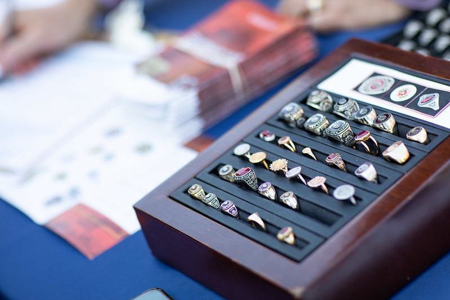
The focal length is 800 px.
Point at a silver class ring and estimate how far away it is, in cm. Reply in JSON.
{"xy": [346, 108], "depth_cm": 67.8}
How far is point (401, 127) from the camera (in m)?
0.650
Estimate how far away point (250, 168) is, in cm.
67.0
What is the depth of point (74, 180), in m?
0.840
